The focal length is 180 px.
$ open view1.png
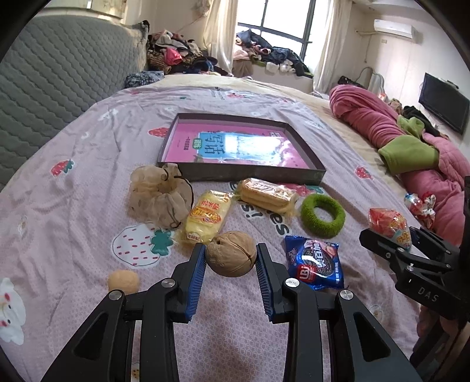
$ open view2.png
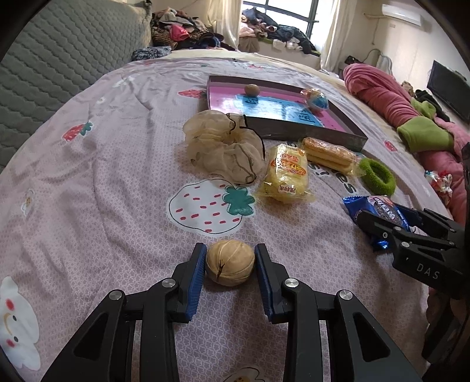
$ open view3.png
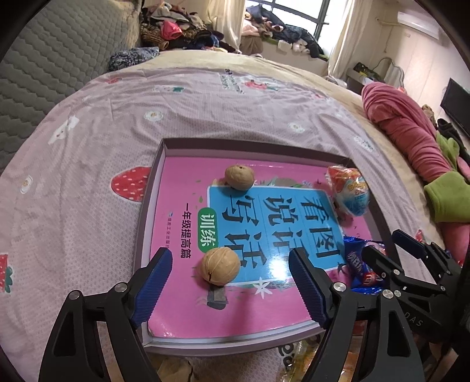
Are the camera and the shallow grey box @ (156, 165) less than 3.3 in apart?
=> no
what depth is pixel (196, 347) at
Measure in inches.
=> 4.2 in
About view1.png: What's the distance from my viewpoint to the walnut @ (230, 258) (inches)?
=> 3.9 in
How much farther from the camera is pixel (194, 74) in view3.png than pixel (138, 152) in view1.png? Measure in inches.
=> 5.5 in
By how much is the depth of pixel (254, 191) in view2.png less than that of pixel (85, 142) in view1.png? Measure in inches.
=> 5.6 in
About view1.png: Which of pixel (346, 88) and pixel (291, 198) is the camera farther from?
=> pixel (346, 88)
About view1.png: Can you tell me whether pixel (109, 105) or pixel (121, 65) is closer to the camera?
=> pixel (109, 105)
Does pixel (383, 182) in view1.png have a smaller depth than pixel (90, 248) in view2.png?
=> no
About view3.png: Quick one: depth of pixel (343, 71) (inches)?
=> 73.3 in
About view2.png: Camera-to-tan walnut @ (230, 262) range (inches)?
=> 4.0 in
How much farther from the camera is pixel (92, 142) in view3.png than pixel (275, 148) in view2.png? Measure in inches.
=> 1.2 in
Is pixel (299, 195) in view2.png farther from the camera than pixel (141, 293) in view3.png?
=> yes
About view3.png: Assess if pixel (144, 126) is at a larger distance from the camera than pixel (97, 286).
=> yes
